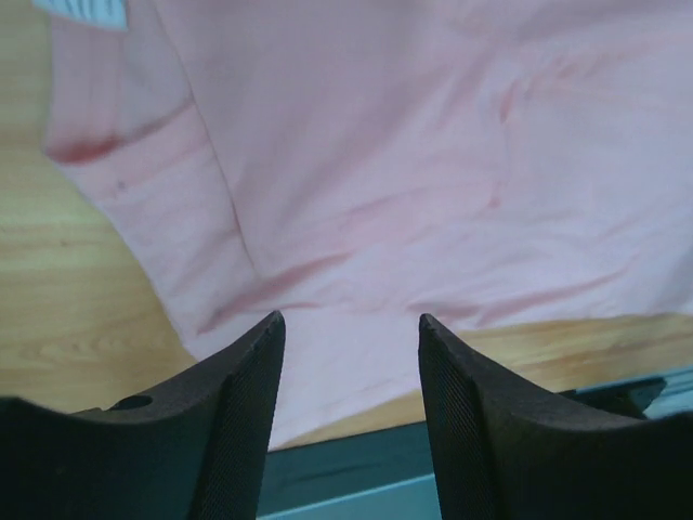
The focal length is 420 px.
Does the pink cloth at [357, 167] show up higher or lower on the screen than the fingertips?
Higher.

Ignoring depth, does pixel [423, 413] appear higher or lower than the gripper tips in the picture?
Lower.

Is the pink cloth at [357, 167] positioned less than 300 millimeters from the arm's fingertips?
Yep.

